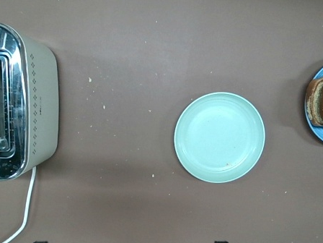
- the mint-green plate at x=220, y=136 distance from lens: 62.2cm.
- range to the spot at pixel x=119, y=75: 60.7cm.
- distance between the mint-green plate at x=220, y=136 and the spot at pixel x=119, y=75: 25.7cm.
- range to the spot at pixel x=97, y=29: 59.7cm.
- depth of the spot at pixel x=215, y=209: 64.3cm.
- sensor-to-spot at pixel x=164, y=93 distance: 61.6cm.
